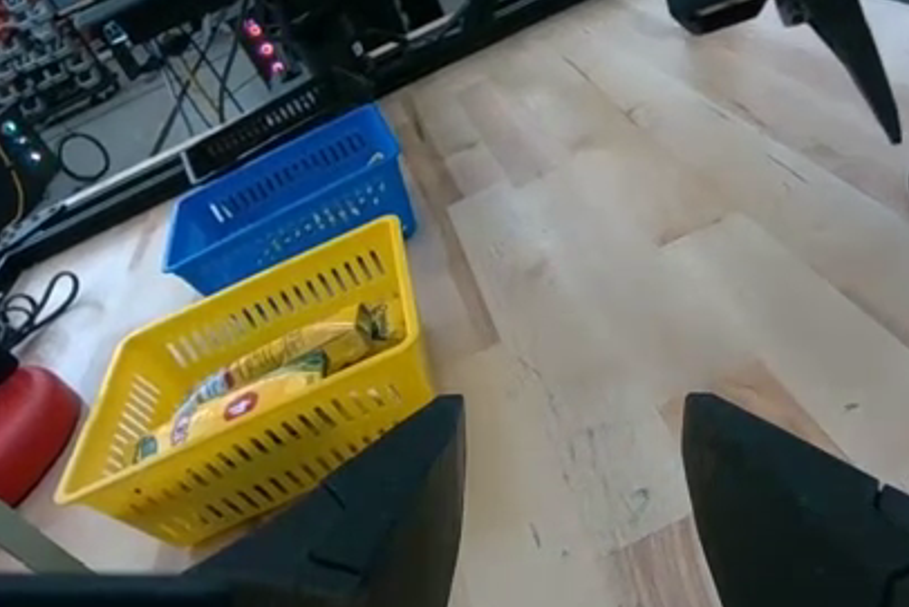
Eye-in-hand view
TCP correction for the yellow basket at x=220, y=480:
left: 12.7 cm, then down: 11.3 cm
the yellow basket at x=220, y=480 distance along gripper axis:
14.9 cm
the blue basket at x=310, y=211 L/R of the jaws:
left
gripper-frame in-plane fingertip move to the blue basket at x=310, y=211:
left: 12.9 cm, then down: 4.3 cm
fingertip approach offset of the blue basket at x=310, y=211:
31.4 cm
